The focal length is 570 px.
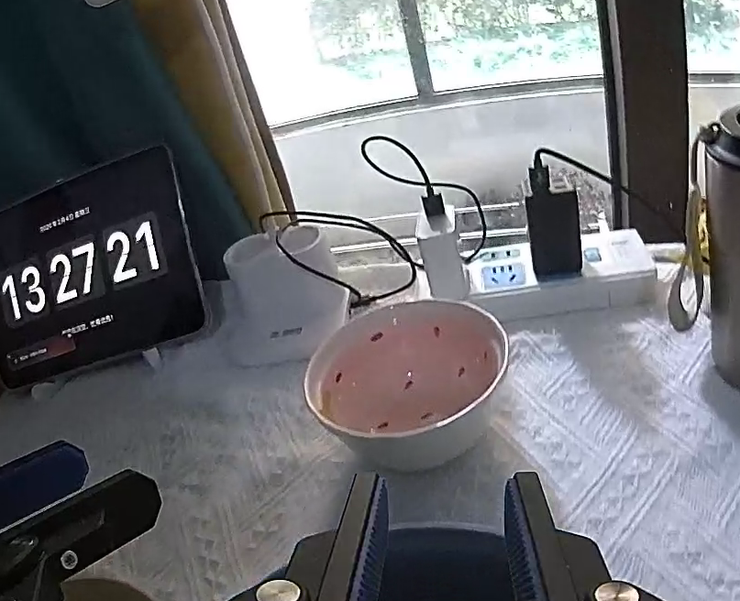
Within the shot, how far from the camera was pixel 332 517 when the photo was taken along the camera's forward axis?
0.308 metres

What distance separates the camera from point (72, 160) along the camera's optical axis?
1.663 ft

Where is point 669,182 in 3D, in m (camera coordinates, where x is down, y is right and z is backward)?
(-0.120, 0.288, -0.487)

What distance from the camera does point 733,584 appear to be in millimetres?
199

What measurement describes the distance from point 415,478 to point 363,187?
1.545 metres

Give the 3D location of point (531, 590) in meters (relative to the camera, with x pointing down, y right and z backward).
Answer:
(0.046, 0.025, -0.079)

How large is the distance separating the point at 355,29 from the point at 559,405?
59.78 inches

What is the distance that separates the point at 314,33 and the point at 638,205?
1.375 m

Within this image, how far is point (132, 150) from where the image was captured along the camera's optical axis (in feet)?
1.579

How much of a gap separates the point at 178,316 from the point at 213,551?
9.33 inches

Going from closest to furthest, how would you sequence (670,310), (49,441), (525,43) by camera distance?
(670,310) → (49,441) → (525,43)

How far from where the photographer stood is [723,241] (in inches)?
10.27

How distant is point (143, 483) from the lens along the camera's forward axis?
0.493 feet

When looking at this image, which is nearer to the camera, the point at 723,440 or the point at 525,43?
the point at 723,440

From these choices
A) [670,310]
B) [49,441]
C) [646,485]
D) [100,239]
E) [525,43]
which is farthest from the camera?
[525,43]

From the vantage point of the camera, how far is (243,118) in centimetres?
46.1

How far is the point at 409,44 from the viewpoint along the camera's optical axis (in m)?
1.563

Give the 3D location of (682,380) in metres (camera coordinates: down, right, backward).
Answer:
(0.049, 0.198, -0.317)

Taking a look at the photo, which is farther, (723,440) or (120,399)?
(120,399)

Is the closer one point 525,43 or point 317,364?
point 317,364

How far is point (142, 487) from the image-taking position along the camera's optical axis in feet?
0.491

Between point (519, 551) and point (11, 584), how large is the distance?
11.2 centimetres

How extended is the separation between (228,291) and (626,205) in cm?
41.0
